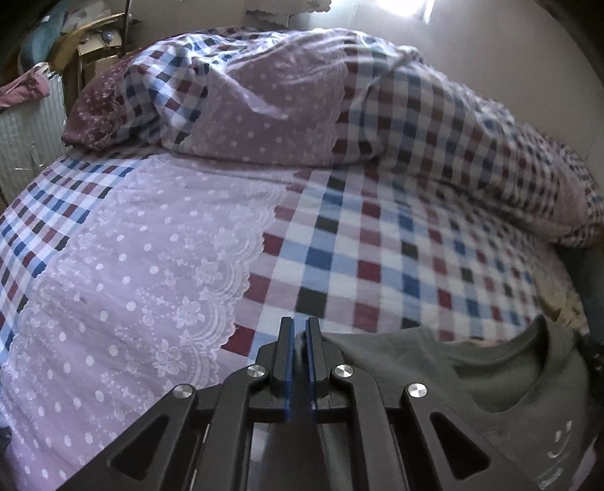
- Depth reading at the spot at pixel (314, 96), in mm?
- ~311 millimeters
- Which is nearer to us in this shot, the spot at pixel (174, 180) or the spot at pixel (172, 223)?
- the spot at pixel (172, 223)
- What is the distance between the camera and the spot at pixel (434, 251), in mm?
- ~271 millimeters
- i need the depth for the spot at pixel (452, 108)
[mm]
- ~311 millimeters
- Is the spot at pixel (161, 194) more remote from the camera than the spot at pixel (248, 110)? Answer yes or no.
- no
